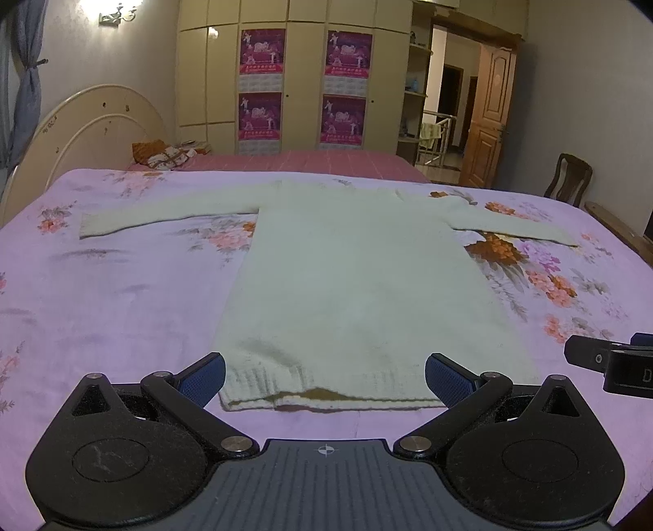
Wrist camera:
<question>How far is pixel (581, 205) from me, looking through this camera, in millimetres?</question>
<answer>The depth is 1726 millimetres.</answer>
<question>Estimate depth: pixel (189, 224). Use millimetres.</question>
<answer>Depth: 513 millimetres.</answer>
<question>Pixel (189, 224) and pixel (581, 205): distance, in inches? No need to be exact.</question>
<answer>Roughly 103 inches in a straight line.</answer>
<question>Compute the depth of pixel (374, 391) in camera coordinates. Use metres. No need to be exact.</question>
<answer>Close to 0.26 metres.</answer>
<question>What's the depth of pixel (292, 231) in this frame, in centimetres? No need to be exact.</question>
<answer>50 centimetres.</answer>
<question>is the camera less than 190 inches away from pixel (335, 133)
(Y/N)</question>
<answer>Y</answer>
